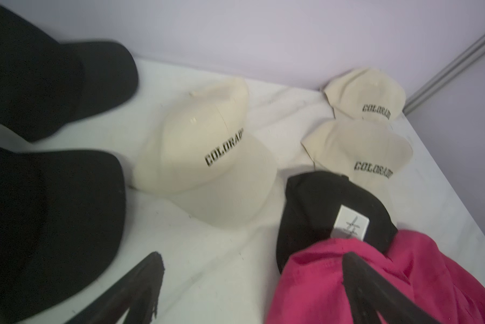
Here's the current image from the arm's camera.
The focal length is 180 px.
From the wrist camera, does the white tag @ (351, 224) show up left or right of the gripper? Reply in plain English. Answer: Horizontally, the white tag @ (351, 224) is offset from the gripper to the right.
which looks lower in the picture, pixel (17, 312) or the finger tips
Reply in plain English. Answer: In the picture, pixel (17, 312) appears lower than the finger tips.
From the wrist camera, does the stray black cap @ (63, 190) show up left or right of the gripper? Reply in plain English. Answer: Horizontally, the stray black cap @ (63, 190) is offset from the gripper to the left.
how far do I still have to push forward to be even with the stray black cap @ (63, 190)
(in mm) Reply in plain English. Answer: To be level with the stray black cap @ (63, 190), the gripper must still advance 121 millimeters.
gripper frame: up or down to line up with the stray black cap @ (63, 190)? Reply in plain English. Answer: For pointing at the stray black cap @ (63, 190), the required vertical shift in gripper coordinates is down.
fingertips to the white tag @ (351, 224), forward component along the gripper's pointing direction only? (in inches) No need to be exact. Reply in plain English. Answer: Looking down the gripper's axis, the fingertips are behind the white tag @ (351, 224) by 5 inches.
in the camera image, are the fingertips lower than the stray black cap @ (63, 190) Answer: Yes.
